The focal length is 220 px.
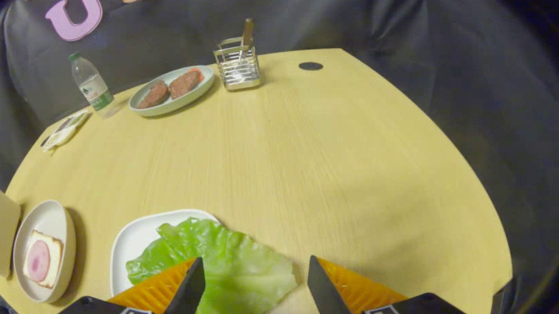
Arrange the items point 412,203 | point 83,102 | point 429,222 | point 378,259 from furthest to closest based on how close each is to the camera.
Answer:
1. point 83,102
2. point 412,203
3. point 429,222
4. point 378,259

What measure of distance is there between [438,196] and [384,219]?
91 mm

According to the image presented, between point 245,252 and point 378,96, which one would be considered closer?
point 245,252

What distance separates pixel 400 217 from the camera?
0.20 meters

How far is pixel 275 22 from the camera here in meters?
0.58

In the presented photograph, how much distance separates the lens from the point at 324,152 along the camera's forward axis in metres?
0.28

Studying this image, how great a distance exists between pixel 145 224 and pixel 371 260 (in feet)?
0.80

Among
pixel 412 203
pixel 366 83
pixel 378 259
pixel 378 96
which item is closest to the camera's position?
pixel 378 259

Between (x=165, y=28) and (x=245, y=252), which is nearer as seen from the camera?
(x=245, y=252)

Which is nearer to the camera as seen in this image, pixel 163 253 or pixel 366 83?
pixel 163 253

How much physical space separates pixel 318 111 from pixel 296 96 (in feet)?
0.23

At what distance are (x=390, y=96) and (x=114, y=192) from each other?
0.52 meters

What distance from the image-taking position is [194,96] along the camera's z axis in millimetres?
408

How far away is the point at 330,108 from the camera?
36.0 cm

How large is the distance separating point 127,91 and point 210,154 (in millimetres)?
561

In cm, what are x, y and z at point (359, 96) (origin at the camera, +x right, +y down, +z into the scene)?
(15.1, -13.2, 38.6)

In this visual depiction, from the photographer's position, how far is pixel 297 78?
0.46 meters

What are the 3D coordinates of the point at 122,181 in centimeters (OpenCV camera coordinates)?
(-23.5, 3.7, 27.3)

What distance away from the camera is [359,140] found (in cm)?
29.7

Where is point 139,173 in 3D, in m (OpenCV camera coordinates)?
(-0.208, 0.023, 0.284)

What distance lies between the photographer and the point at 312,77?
1.498 feet

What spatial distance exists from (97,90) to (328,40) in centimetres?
69.3

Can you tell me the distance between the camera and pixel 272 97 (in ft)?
1.31
